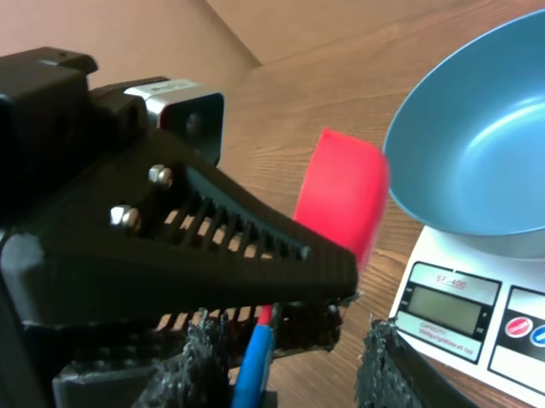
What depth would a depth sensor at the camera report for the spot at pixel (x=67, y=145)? Approx. 95 millimeters.
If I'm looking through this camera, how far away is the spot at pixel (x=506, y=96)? Approx. 264 millimeters.
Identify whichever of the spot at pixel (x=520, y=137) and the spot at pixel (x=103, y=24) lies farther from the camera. The spot at pixel (x=103, y=24).
